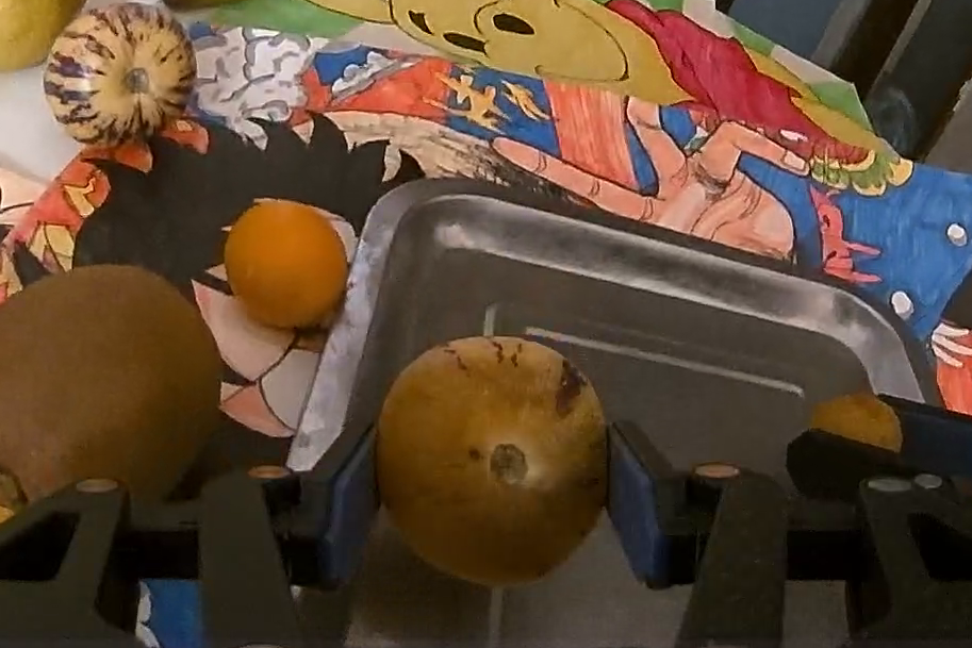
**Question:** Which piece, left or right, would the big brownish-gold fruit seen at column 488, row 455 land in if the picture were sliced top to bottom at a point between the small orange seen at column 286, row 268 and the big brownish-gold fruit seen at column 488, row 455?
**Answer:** Right

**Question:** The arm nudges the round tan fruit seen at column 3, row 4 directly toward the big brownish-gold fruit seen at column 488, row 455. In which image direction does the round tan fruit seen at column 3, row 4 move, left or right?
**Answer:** Right

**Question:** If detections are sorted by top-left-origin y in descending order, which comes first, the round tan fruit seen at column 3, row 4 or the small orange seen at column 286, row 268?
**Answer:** The small orange

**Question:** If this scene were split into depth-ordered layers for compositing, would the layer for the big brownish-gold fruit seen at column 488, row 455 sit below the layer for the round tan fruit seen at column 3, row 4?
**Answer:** No

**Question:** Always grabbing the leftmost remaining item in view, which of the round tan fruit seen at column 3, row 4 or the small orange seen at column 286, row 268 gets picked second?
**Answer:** The small orange

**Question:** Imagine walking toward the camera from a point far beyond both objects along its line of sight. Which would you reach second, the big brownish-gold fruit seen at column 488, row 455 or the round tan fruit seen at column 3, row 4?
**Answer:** The big brownish-gold fruit

